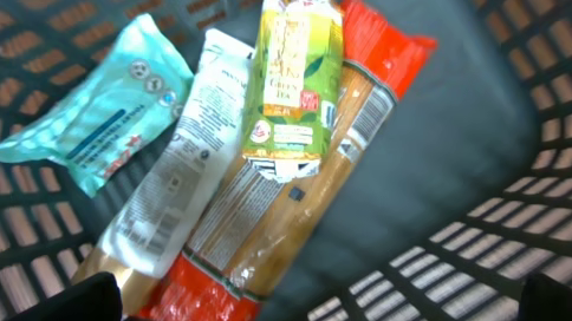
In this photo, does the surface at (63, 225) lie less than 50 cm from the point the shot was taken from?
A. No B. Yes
B. Yes
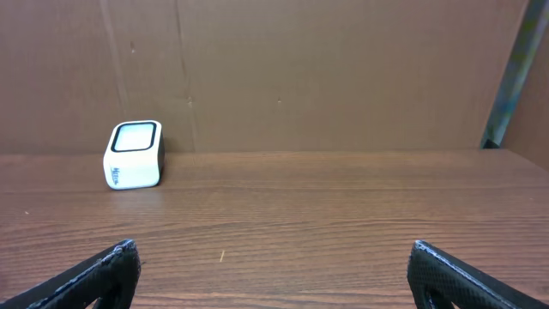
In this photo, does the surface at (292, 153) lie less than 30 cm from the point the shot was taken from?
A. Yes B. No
B. No
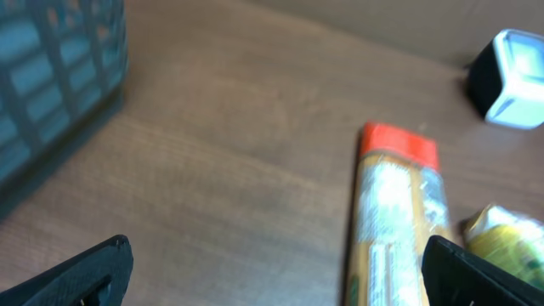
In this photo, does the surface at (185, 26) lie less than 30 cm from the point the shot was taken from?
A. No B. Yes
A. No
